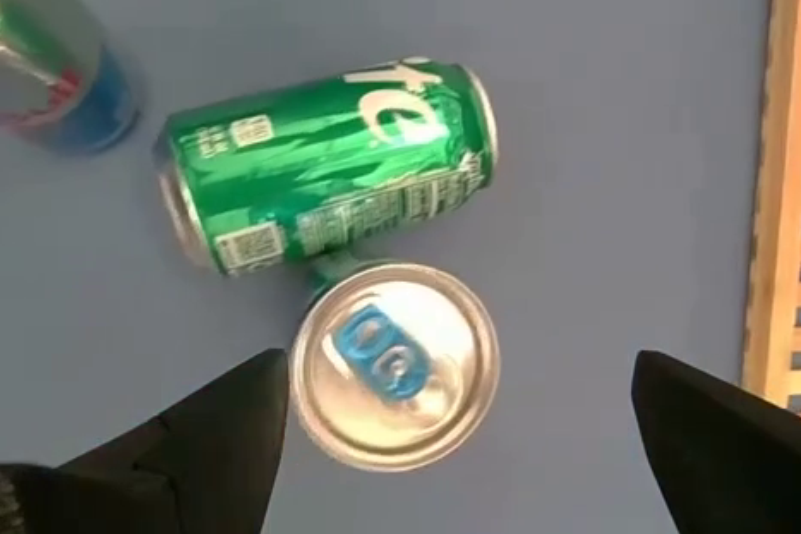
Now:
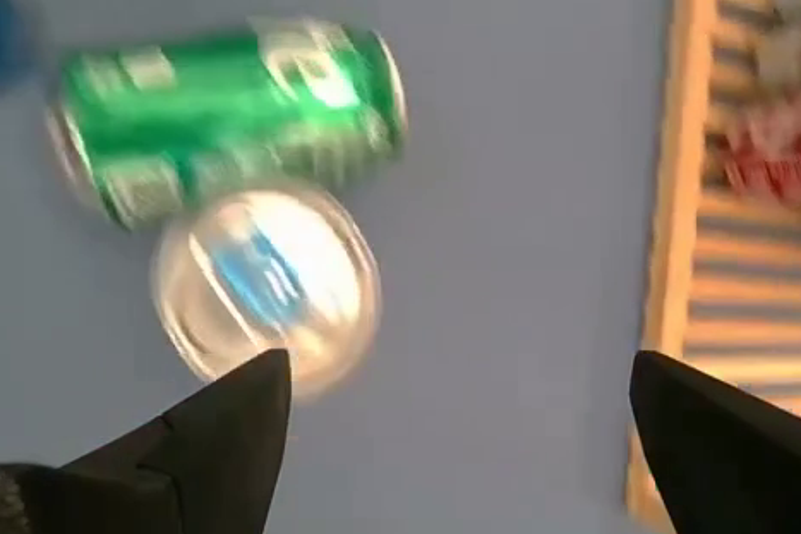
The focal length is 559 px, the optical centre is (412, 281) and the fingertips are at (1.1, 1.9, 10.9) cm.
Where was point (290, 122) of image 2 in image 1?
[387, 169]
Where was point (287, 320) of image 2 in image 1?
[411, 394]
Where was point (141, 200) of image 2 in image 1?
[247, 253]
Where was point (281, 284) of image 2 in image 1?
[403, 360]
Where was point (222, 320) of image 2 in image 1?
[350, 401]
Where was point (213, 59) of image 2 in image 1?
[310, 116]
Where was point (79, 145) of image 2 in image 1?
[190, 207]
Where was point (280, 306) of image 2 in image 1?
[404, 381]
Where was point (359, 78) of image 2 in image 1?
[453, 119]
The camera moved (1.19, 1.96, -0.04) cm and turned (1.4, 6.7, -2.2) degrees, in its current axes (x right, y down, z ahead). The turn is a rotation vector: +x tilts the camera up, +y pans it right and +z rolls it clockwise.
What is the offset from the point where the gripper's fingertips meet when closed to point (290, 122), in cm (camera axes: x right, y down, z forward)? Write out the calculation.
Same point in image 1: (387, 169)
Lens distortion: small
Corrected for the turn = (387, 169) rotated by (-1.4, -6.7, 2.2) degrees = (325, 180)
Shift in y = 180 - 122 = 58 px
Pixels from centre = 180 - 281 = -101 px
Depth = (focal length * move down - pixels from centre * move ahead) / shift = (559 * 1.96 - (-101) * (-0.04)) / 58 = (1095.64 - 4.04) / 58 = 1091.6 / 58 = 18.8 cm
Right of the camera = (x - centre x) * depth / focal length = (290 - 412) * 18.8 / 559 = -4.1 cm
Down from the camera = (y - centre y) * depth / focal length = (122 - 281) * 18.8 / 559 = -5.3 cm
Offset = (right, down, depth) - fingertips = (-4.1, -5.3, 18.8) - (1.1, 1.9, 10.9) = (-5.2, -7.2, 7.9) cm
Is that point where the fingertips would close? no
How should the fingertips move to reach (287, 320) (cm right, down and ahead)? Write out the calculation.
Same point in image 1: (411, 394)
Lens distortion: small
Corrected for the turn = (411, 394) rotated by (-1.4, -6.7, 2.2) degrees = (340, 408)
Shift in y = 408 - 320 = 88 px
Pixels from centre = 408 - 281 = 127 px
Depth = (focal length * move down - pixels from centre * move ahead) / shift = (559 * 1.96 - 127 * (-0.04)) / 88 = (1095.64 - (-5.08)) / 88 = 1100.72 / 88 = 12.5 cm
Right of the camera = (x - centre x) * depth / focal length = (287 - 412) * 12.5 / 559 = -2.8 cm
Down from the camera = (y - centre y) * depth / focal length = (320 - 281) * 12.5 / 559 = 0.9 cm
Offset = (right, down, depth) - fingertips = (-2.8, 0.9, 12.5) - (1.1, 1.9, 10.9) = (-3.9, -1.0, 1.6) cm
Is that point where the fingertips would close? no
